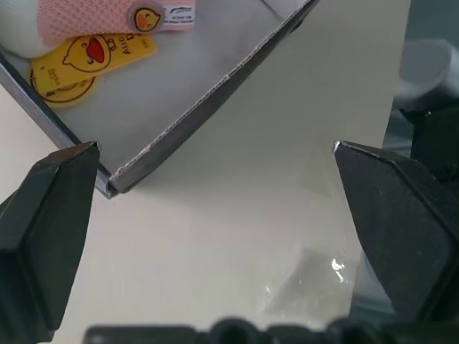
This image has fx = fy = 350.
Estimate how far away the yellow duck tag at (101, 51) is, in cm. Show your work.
True size ≈ 7.4 cm
Edges: (34, 74), (149, 36)
Size in the image = √((149 − 34)² + (74 − 36)²) = 121 px
Depth = focal length × true size / size in the image = 350 × 7.4 / 121 = 21.4 cm
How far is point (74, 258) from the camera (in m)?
0.082
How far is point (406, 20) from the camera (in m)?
0.290
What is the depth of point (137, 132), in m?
0.227
